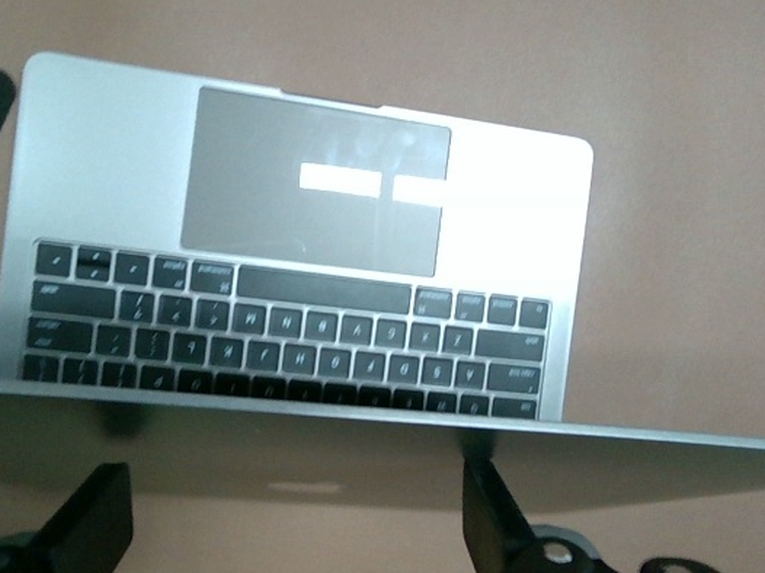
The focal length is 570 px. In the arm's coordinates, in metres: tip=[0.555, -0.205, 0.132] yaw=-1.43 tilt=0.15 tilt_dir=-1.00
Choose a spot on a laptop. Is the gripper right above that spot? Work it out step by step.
Laptop: at (234, 243)
Going straight down, the gripper lands at: (294, 444)
Gap right in the image ≈ -0.023 m
Gap up in the image ≈ 0.068 m
Image right, in the arm's axes = (cos(yaw), sin(yaw)) = (cos(-1.43), sin(-1.43)) = (0.140, -0.990)
Image up, in the arm's axes = (-sin(yaw), cos(yaw)) = (0.990, 0.140)
Move = gap right × image right + gap up × image up = -0.023 × (0.140, -0.990) + 0.068 × (0.990, 0.140) = (0.064, 0.032) m
Target = tip + move = (0.555, -0.205) + (0.064, 0.032) = (0.619, -0.173) m
Length of the move = √(0.064² + 0.032²) = 0.072 m
Lined up (within 0.02 m)? 0.072 ≥ 0.02, so no
